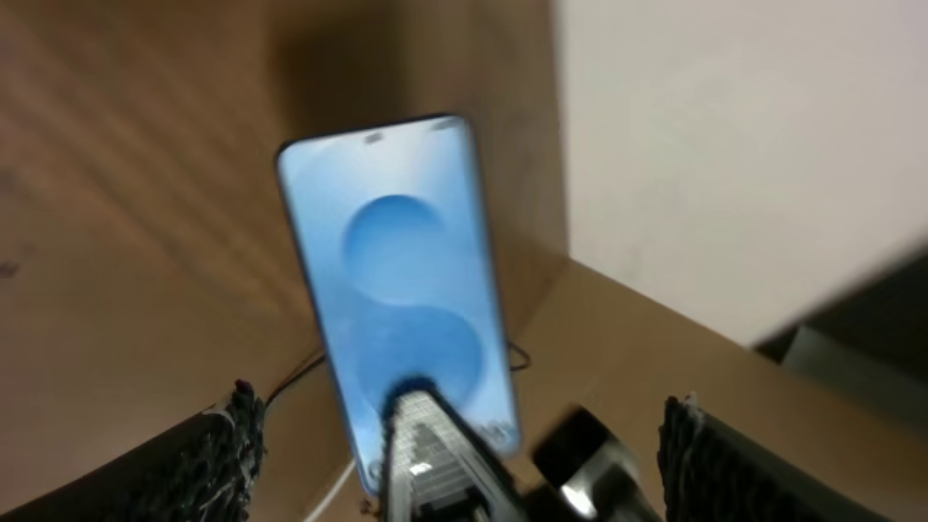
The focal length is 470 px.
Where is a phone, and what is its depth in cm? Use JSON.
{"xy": [379, 183], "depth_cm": 18.1}
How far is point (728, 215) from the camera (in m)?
0.549
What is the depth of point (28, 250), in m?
0.178
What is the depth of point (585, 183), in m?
0.683
